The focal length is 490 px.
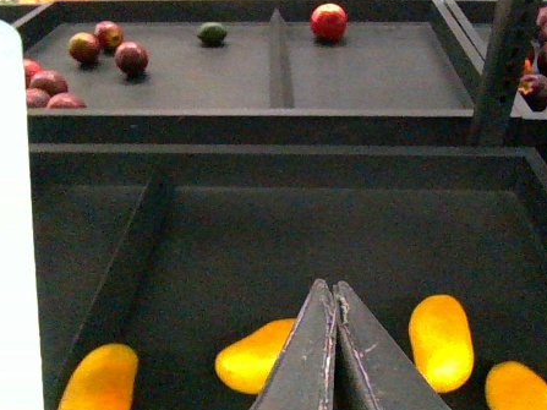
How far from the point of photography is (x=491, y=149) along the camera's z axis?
773mm

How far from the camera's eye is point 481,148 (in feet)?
2.55

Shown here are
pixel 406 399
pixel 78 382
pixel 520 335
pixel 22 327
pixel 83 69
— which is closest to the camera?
pixel 406 399

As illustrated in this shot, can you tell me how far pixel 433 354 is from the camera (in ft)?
1.65

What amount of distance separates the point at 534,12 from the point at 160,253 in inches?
24.57

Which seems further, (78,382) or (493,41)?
(493,41)

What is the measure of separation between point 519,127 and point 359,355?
0.84 m

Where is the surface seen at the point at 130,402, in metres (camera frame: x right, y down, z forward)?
(-0.133, 0.183, 0.461)

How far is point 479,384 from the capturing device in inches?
20.34

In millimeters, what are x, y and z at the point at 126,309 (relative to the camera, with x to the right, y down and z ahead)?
(-178, 126, 601)

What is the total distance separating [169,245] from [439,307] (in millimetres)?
385

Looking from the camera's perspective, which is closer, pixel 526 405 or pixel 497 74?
pixel 526 405

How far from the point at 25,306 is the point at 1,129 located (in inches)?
3.53

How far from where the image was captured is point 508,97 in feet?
2.43

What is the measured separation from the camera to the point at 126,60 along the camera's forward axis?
4.032 ft

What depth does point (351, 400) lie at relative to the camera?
0.262ft

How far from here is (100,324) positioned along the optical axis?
0.51 meters

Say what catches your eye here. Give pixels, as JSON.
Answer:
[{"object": "avocado", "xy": [213, 36]}]
